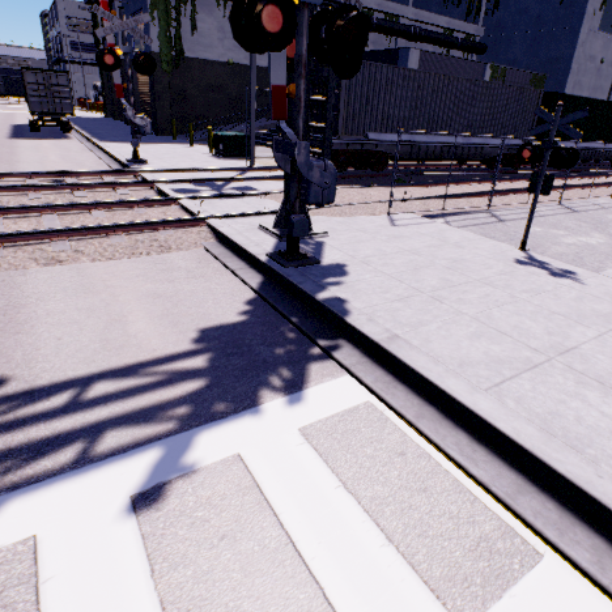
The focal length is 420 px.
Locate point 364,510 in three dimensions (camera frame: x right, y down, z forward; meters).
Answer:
(0.43, 1.49, 3.13)

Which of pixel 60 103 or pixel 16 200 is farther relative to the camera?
pixel 60 103

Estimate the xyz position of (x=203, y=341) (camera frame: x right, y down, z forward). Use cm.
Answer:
(-122, 42, 514)

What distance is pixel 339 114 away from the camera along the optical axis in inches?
576

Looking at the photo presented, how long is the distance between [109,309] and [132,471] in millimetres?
2997

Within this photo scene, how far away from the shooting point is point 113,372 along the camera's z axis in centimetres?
452

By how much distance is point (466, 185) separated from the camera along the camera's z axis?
53.3 ft

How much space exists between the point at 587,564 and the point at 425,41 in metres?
40.8

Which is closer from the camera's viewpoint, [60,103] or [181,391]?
[181,391]

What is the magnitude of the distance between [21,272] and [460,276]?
276 inches

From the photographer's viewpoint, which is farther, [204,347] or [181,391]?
[204,347]

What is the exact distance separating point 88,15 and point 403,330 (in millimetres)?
83332

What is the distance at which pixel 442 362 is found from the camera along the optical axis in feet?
14.6

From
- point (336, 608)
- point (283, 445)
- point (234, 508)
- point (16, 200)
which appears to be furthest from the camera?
point (16, 200)

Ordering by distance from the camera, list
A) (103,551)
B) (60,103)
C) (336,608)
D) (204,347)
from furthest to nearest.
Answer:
(60,103), (204,347), (103,551), (336,608)

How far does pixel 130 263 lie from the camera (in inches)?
289

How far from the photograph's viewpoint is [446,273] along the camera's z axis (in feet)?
22.8

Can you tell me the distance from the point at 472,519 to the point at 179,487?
7.14ft

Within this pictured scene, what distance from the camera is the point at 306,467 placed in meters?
3.47

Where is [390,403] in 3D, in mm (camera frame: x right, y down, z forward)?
(841, 953, 4143)

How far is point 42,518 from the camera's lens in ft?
9.88

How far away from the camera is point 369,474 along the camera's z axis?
3.43 m

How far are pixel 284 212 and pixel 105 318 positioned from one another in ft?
13.6
